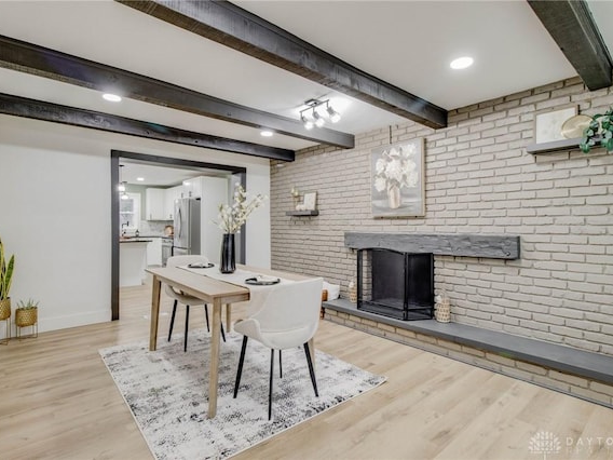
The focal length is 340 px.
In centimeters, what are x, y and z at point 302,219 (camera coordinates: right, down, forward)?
(-6, -16, 517)

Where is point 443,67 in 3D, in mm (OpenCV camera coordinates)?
(1013, -1205, 2509)

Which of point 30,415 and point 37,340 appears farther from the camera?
point 37,340

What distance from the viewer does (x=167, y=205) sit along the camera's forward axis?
352 inches

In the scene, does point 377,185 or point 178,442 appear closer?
point 178,442

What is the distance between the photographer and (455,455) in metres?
1.77

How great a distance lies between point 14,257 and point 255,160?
337 cm

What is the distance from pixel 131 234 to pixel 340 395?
820 centimetres

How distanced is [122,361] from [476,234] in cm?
338

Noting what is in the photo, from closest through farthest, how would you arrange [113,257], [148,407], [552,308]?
1. [148,407]
2. [552,308]
3. [113,257]

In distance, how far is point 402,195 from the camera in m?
3.80

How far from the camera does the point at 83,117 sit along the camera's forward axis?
11.3 feet

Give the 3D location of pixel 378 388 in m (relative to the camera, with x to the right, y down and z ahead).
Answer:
(0.53, 1.16, 2.48)

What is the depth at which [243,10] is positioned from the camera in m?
1.81

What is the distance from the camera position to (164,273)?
2.89m

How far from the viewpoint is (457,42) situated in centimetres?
216

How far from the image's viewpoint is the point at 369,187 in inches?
165

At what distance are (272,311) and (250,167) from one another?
3870 millimetres

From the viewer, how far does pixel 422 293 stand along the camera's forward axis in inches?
142

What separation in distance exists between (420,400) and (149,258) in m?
7.51

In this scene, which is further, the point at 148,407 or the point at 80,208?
the point at 80,208

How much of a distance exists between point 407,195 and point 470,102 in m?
1.09

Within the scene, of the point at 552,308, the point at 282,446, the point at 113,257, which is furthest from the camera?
the point at 113,257
